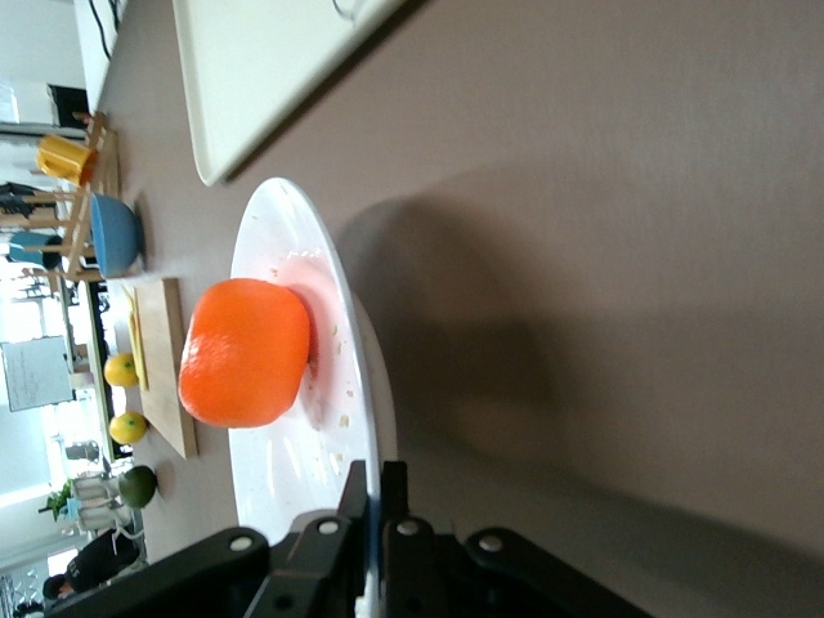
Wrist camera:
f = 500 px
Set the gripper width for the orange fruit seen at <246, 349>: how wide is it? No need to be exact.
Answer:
6 centimeters
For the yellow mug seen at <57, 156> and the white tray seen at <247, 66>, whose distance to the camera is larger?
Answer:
The yellow mug
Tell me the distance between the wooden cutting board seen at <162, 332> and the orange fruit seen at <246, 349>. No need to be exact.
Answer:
48 centimeters
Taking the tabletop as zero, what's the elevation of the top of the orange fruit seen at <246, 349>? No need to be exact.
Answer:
9 centimeters
